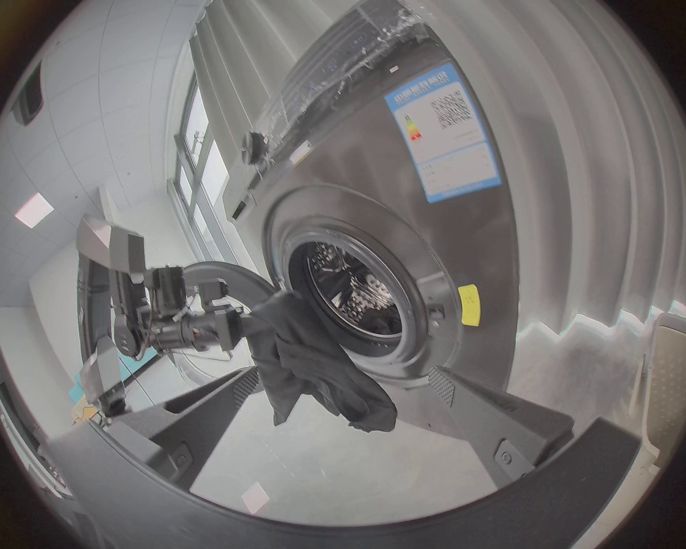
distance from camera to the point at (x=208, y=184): 76.3 inches.
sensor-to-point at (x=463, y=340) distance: 8.1 inches.
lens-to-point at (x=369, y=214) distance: 8.3 inches.
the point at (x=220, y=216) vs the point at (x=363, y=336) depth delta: 65.2 inches.
